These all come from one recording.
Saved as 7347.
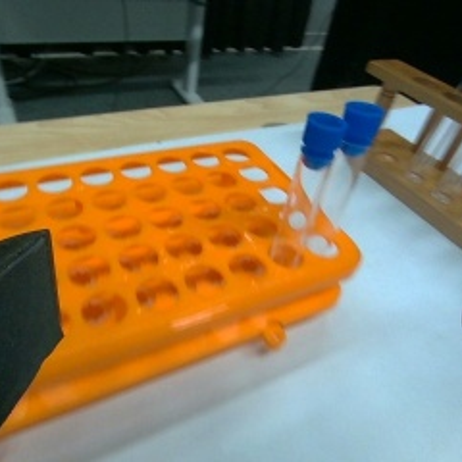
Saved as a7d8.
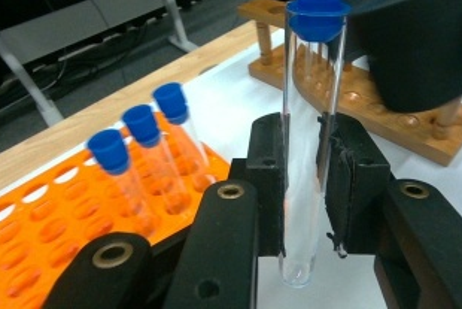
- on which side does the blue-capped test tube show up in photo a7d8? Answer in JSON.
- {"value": "left"}
